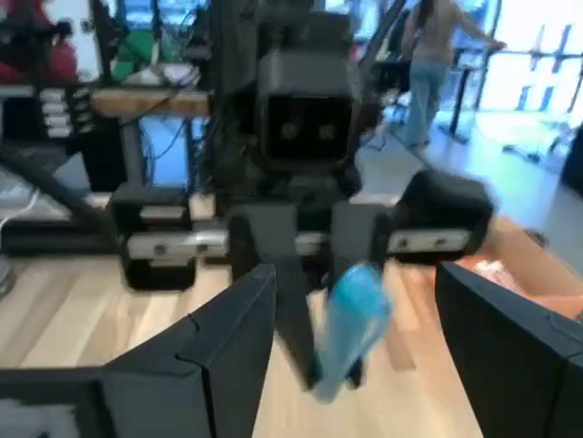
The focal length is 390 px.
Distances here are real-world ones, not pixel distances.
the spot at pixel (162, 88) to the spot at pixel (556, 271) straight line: 56 in
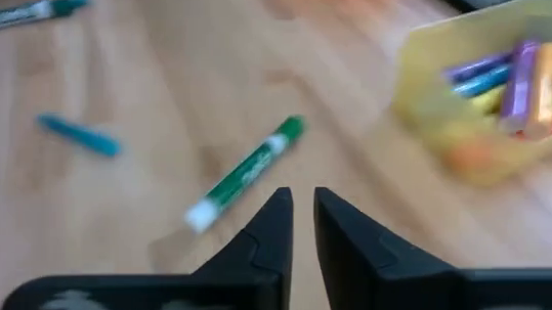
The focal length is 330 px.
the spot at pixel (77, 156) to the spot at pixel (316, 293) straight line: 8 in
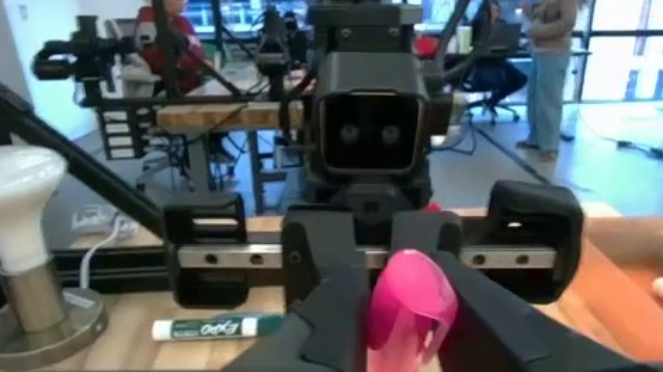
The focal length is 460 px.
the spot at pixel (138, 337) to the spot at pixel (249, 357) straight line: 17 in
